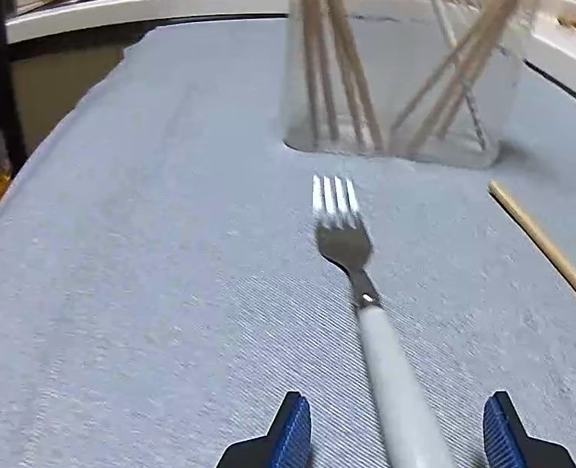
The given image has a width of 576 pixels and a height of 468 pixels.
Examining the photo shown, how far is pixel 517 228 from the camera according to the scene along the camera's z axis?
0.731 feet

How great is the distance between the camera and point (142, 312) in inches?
6.93

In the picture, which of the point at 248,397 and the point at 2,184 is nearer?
the point at 248,397

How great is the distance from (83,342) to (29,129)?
771mm

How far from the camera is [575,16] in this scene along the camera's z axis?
2.424 ft

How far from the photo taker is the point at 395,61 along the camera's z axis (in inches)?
10.20

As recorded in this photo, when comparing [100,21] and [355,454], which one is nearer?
[355,454]

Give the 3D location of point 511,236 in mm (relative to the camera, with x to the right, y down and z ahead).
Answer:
(113, 0, 217)

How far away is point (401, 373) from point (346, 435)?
0.086ft

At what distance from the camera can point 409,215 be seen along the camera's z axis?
23.1 cm

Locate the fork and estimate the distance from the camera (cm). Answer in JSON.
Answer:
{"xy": [391, 376], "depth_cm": 13.8}

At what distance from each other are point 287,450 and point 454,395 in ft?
0.234

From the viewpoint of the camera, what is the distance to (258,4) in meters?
0.672

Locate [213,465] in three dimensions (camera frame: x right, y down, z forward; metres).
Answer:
(-0.025, 0.066, 0.123)

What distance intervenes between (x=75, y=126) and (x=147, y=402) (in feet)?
0.908

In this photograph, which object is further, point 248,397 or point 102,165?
point 102,165

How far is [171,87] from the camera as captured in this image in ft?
1.334

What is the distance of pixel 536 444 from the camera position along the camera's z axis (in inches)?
3.21
